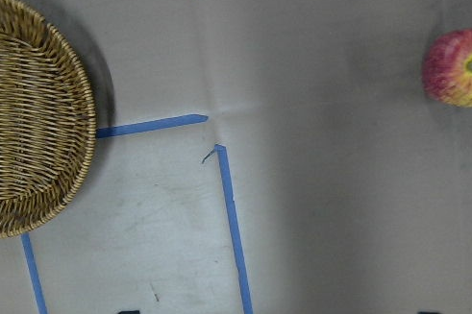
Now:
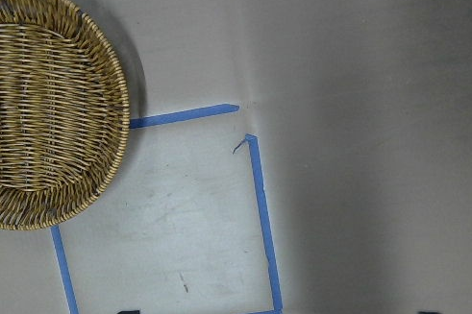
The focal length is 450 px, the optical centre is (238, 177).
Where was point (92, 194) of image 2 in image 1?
[59, 203]
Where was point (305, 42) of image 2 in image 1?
[273, 54]
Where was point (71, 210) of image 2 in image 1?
[38, 219]
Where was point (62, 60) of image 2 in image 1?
[31, 68]
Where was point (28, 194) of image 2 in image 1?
out of view
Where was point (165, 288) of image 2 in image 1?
[135, 297]
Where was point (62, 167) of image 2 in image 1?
[31, 176]
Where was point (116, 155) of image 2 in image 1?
[83, 164]
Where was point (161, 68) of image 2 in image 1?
[130, 78]
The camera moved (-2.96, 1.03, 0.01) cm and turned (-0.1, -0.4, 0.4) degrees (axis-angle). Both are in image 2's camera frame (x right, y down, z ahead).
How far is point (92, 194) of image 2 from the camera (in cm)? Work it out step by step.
In image 1: (59, 203)
Lens distortion: small
Corrected for the turn = (59, 203) rotated by (0.1, 0.4, -0.4) degrees = (63, 203)
Disparity in x = 63 - 92 = -29 px
Pixels from centre = 63 - 238 = -175 px
Depth = (focal length · move right - pixels from centre · move ahead) / disparity = (450 · (-2.96) - (-175) · 0.01) / (-29) = (-1332 - (-1.75)) / (-29) = -1330.25 / (-29) = 45.9 cm
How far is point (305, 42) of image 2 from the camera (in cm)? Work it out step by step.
In image 1: (273, 54)
Lens distortion: small
Corrected for the turn = (273, 54) rotated by (0.1, 0.4, -0.4) degrees = (275, 53)
Disparity in x = 275 - 305 = -30 px
Pixels from centre = 275 - 238 = 37 px
Depth = (focal length · move right - pixels from centre · move ahead) / disparity = (450 · (-2.96) - 37 · 0.01) / (-30) = (-1332 - 0.37) / (-30) = -1332.37 / (-30) = 44.4 cm
